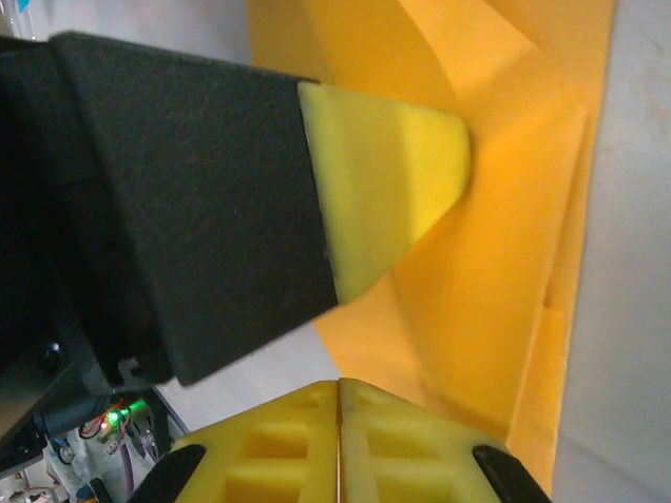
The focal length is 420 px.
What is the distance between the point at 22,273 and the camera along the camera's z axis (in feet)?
0.220

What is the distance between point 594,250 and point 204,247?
0.068 meters

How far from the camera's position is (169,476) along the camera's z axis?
0.056 metres

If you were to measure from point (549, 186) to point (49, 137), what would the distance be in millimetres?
84

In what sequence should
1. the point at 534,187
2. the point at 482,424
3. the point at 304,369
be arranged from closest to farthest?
1. the point at 534,187
2. the point at 482,424
3. the point at 304,369

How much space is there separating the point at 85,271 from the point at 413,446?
65 mm

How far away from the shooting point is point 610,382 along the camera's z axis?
79mm

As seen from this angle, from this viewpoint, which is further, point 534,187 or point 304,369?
point 304,369

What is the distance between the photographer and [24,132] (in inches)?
2.39

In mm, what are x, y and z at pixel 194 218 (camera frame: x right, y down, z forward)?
(-20, -5, 60)

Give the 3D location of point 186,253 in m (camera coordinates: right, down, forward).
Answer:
(-0.022, 0.000, 0.061)

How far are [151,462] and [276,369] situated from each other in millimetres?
284

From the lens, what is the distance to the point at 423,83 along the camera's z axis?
0.090m

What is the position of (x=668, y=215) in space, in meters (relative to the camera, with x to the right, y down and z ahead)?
(0.053, -0.006, 0.066)

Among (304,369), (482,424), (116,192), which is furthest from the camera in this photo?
(304,369)

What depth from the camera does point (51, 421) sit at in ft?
1.046

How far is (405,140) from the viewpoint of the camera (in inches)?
2.70

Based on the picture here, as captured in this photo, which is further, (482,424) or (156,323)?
(482,424)

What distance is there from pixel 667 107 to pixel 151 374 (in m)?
0.098

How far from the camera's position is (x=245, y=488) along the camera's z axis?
0.060m

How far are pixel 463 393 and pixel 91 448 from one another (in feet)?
2.540

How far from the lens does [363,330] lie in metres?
0.125
